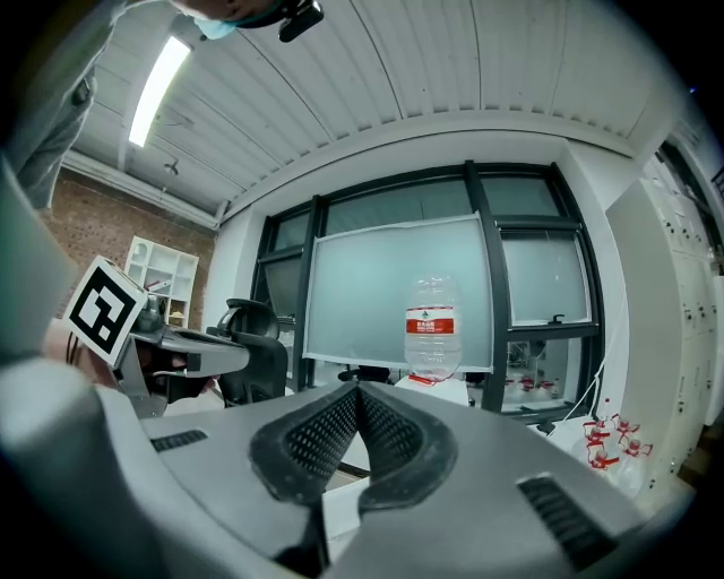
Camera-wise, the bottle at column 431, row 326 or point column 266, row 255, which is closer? The bottle at column 431, row 326
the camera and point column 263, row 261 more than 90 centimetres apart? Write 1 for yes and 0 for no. 1
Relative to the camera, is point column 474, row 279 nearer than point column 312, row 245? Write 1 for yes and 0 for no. 1
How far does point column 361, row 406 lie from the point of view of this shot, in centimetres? 9.4 centimetres
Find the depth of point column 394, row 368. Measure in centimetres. 122.4 centimetres
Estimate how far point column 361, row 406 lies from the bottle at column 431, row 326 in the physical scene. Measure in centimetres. 55.7 centimetres
